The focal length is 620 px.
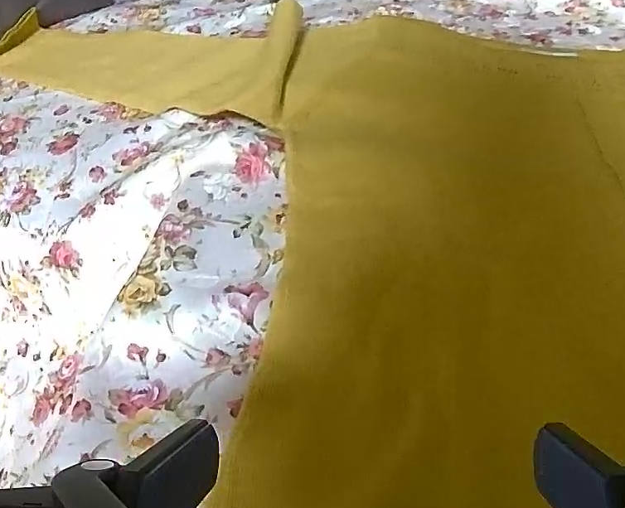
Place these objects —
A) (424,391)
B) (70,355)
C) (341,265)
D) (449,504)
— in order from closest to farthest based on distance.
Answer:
(449,504)
(424,391)
(341,265)
(70,355)

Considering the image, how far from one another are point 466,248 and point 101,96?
1.033 feet

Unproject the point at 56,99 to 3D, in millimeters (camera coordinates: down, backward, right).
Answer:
(-128, -471, -213)

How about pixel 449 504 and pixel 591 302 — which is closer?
pixel 449 504

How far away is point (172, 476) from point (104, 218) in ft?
0.90

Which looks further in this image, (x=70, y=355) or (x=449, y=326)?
(x=70, y=355)

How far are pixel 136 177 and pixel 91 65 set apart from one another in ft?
0.67

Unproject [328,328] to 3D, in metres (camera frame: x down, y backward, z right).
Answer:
(0.033, -0.276, 0.007)

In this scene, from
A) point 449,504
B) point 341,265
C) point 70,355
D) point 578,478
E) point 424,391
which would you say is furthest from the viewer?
point 70,355

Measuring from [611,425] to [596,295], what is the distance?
0.07 meters

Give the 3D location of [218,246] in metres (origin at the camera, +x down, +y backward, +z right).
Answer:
(-0.004, -0.322, -0.049)

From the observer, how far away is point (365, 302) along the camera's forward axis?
0.29m

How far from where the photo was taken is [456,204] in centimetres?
33.1

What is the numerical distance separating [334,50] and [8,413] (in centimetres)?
35.5

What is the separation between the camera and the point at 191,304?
0.29 meters

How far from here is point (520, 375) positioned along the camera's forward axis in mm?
248

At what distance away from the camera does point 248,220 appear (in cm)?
33.7

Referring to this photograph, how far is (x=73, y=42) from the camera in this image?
0.55 meters

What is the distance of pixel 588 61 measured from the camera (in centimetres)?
45.7

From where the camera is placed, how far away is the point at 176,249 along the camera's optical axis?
31.5 centimetres

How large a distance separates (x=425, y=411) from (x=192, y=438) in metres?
0.14

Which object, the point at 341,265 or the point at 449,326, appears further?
the point at 341,265

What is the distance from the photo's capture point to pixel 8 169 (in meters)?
0.41
